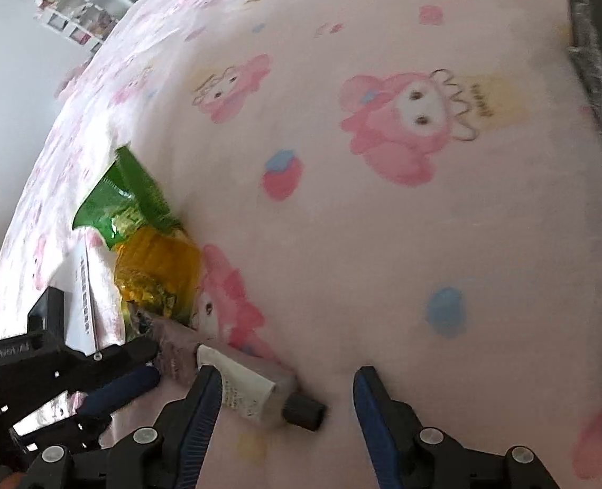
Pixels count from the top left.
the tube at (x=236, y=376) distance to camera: 134 mm
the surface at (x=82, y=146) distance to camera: 419 mm
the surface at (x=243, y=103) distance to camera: 232 mm
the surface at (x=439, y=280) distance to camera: 126 mm
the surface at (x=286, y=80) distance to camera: 221 mm
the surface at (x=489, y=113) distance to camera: 140 mm
